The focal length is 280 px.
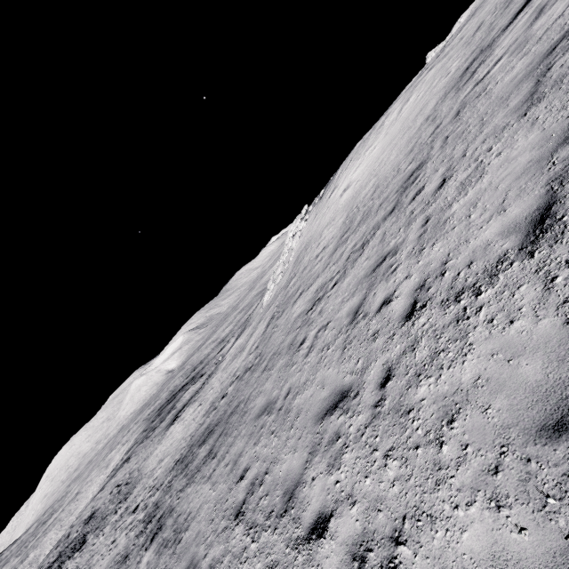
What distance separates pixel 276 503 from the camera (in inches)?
211

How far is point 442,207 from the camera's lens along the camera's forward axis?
21.7 ft

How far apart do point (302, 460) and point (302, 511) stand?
922mm

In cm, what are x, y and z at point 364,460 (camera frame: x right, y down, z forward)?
(115, 252, 408)

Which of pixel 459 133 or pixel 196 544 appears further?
pixel 459 133

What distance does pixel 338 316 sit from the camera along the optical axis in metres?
8.27

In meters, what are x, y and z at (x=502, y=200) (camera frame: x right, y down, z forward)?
(3.70, -1.42, 4.82)

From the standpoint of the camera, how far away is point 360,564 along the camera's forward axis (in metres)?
3.22

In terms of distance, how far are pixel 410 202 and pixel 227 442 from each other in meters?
10.5

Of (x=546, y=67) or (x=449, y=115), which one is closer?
(x=546, y=67)

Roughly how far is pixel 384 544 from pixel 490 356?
2.41 metres

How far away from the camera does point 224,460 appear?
380 inches

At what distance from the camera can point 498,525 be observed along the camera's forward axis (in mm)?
2365

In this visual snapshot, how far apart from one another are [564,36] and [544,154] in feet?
14.3

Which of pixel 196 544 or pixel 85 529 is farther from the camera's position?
pixel 85 529

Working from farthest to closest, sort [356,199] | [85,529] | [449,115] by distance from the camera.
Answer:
[85,529] > [356,199] > [449,115]

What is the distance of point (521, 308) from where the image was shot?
11.0ft

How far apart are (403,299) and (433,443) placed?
294 centimetres

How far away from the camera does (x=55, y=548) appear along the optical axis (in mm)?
32781

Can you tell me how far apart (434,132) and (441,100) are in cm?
284

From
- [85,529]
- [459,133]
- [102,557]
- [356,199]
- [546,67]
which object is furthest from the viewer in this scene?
[85,529]

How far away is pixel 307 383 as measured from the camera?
7.41 meters

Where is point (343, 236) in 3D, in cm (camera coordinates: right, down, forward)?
(275, -221, 1324)
